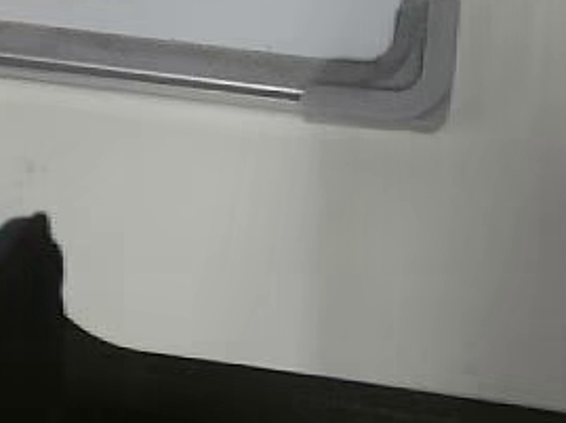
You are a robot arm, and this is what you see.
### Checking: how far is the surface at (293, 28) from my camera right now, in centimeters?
33.7 centimeters.

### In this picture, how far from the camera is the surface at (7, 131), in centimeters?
34.9 centimeters.

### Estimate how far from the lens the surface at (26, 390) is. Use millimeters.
110 millimeters.

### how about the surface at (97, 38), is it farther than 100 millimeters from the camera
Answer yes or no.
Yes.

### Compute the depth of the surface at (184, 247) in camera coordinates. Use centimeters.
33.7 centimeters.

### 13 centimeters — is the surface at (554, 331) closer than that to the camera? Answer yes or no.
No.

